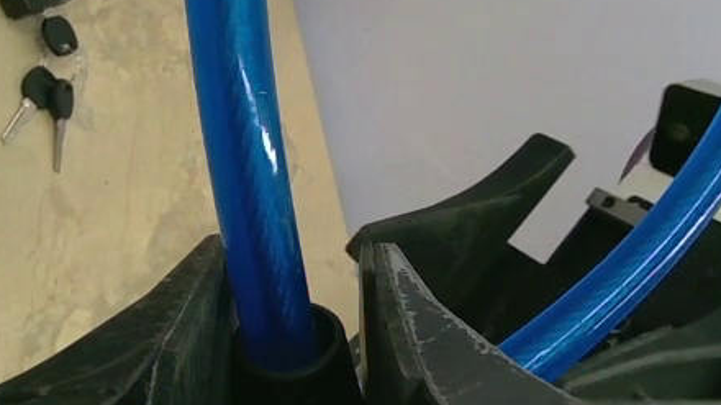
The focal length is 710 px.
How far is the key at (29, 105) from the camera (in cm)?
41.3
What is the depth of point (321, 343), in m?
0.11
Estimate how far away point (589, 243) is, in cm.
30.5
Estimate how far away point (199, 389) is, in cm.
8.6
